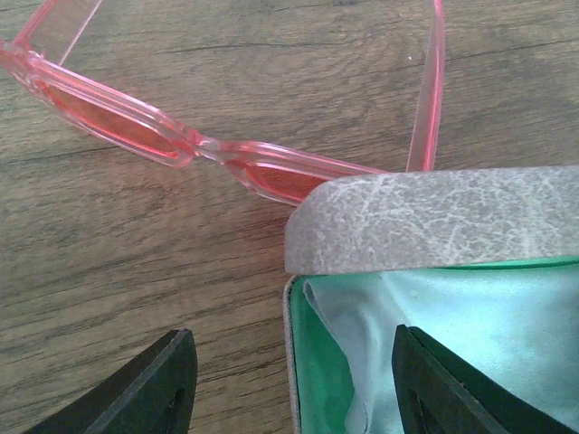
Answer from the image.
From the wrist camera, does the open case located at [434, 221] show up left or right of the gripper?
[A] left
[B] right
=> [B]
